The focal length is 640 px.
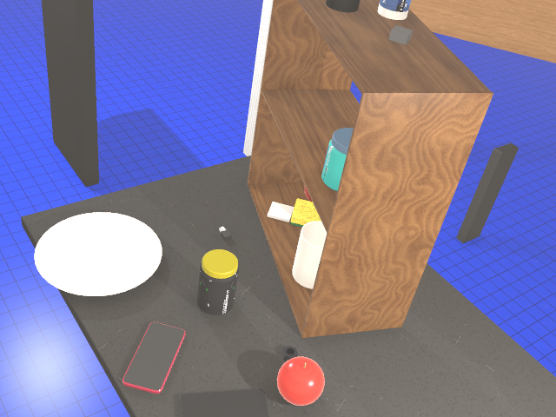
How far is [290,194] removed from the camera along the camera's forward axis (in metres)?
1.587

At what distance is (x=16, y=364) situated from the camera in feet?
6.268

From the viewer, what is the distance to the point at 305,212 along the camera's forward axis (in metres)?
1.496

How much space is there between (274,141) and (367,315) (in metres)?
0.498

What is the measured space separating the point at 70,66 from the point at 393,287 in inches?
64.28

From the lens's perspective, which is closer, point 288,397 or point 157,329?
point 288,397

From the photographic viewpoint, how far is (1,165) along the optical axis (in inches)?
103.64

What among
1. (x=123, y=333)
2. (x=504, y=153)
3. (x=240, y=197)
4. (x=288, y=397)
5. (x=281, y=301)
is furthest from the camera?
(x=504, y=153)

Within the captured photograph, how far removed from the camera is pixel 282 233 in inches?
57.76

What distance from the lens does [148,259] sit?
1.329 metres

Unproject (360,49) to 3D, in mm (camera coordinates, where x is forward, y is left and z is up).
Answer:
(1028, -132, 253)

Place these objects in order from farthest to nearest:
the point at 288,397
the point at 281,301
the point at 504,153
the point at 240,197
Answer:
the point at 504,153, the point at 240,197, the point at 281,301, the point at 288,397

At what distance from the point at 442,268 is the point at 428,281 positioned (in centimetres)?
115.1

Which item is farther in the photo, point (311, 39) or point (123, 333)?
point (311, 39)

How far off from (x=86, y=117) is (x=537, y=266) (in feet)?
6.145

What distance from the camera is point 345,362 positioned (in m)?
1.209

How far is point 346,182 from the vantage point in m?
1.012

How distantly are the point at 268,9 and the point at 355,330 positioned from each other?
1603 mm

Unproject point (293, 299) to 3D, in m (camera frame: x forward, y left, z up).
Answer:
(1.310, -0.031, -0.184)

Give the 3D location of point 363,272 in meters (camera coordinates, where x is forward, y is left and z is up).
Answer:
(1.162, -0.154, -0.115)

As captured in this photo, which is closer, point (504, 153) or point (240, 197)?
point (240, 197)

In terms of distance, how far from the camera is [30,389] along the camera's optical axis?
185.2 centimetres

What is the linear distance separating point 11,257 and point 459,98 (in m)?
1.784
